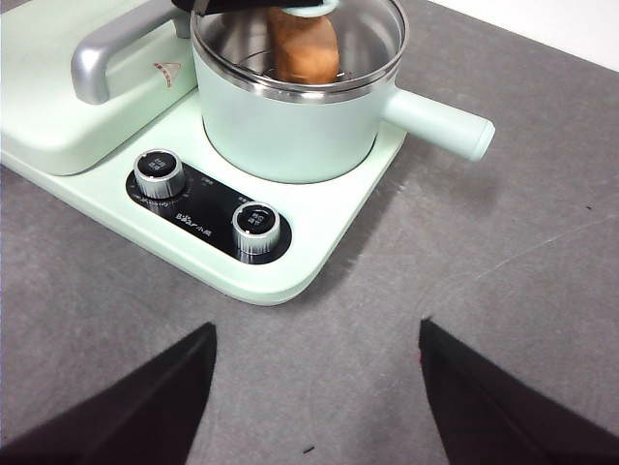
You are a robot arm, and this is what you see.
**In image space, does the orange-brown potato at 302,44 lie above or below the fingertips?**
above

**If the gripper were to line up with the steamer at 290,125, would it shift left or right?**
left

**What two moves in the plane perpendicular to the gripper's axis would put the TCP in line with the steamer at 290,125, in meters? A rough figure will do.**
0.02 left / 0.03 up

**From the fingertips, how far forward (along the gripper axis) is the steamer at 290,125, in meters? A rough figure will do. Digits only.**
0.20

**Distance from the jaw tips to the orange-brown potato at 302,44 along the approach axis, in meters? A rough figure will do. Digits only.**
0.24

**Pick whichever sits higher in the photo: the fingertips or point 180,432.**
the fingertips

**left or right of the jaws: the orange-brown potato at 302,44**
left

